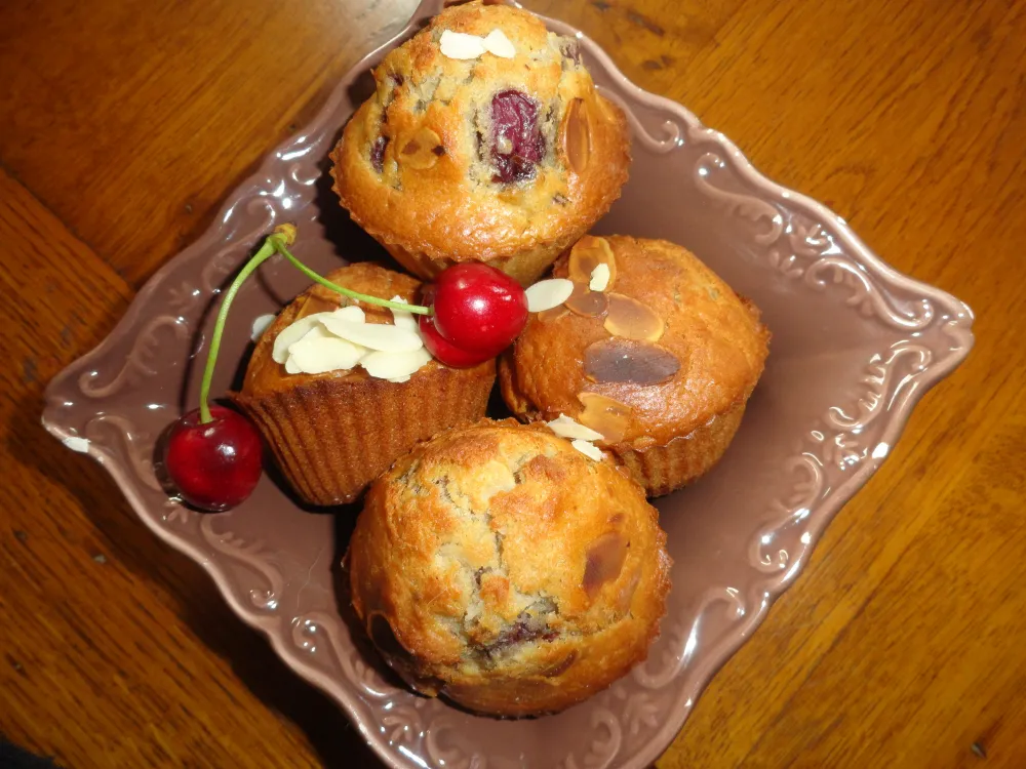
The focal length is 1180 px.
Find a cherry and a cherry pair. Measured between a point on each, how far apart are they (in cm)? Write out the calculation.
Cherry: pixel (213, 458), depth ~ 26.6 cm
Cherry pair: pixel (447, 335), depth ~ 25.9 cm
Offset in the image plane ~ 6.0 cm
Depth offset = 26.6 - 25.9 = 0.7 cm
Total distance = sqrt(offset in the image plane**2 + depth offset**2) = sqrt(6.0**2 + 0.7**2) = 6.0 cm
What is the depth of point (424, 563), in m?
0.246
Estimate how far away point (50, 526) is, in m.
0.316
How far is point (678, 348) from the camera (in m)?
0.265
